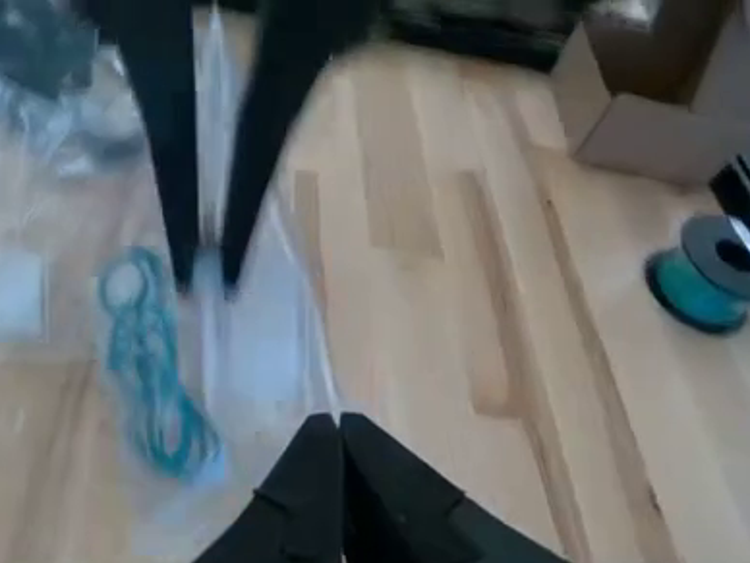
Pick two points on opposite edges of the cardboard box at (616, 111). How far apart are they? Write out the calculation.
True size ≈ 13.6 cm
Opposite edges: (554, 71), (713, 173)
Size in pixels = √((713 − 554)² + (173 − 71)²) = 189 px
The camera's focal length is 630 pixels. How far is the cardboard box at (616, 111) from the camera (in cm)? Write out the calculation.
Depth = focal length × true size ÷ size in pixels = 630 × 13.6 ÷ 189 = 45.3 cm
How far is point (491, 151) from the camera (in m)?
0.43
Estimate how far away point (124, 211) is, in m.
0.33
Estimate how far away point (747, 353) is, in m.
0.37
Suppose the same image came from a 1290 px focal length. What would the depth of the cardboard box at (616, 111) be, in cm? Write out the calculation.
Depth = focal length × true size ÷ size in pixels = 1290 × 13.6 ÷ 189 = 92.8 cm
